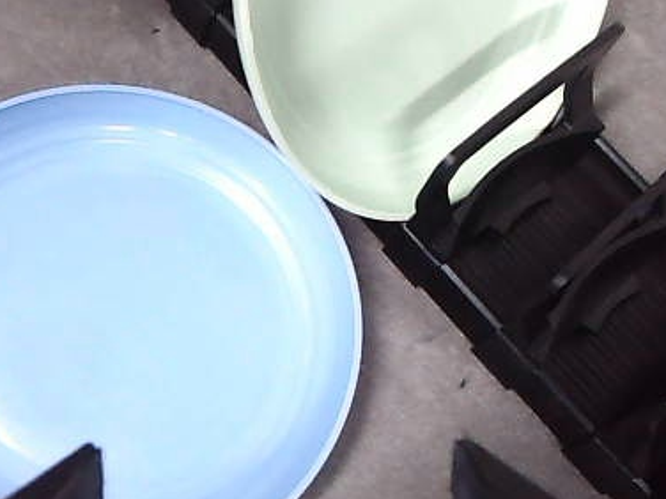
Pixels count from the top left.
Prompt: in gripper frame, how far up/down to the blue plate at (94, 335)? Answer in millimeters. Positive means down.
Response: 67

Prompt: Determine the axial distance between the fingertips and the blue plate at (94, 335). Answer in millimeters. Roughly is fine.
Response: 189

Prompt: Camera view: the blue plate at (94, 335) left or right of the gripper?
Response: left

